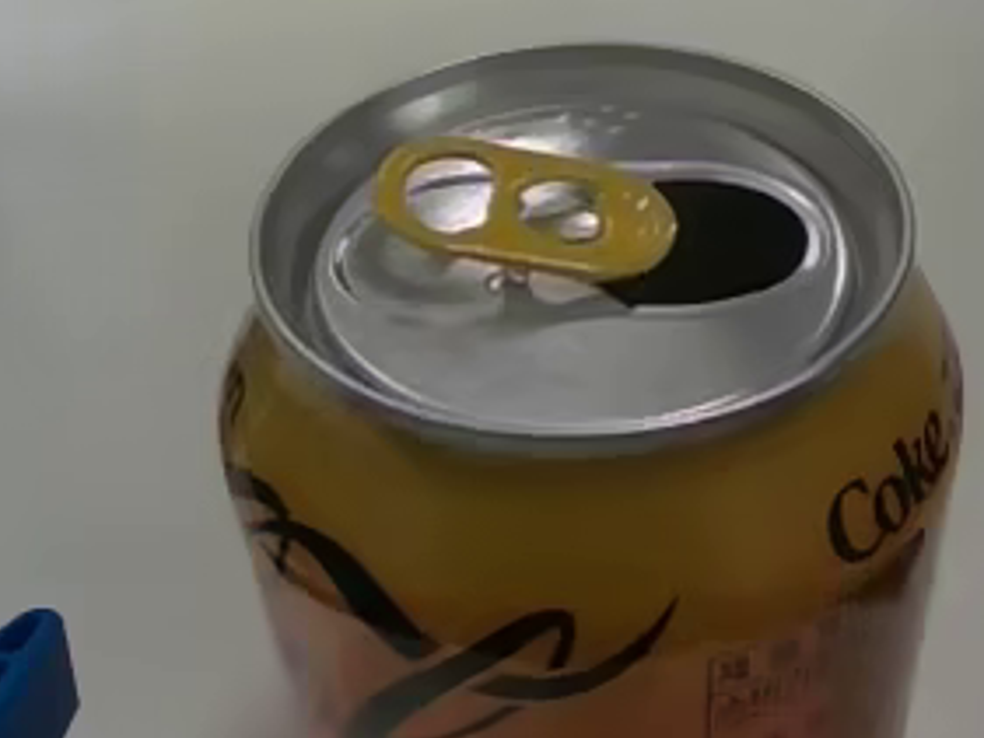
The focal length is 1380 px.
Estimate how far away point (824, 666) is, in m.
0.113
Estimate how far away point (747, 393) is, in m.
0.103
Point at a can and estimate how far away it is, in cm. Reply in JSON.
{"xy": [590, 508], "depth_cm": 10.1}
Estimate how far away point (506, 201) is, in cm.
11.9
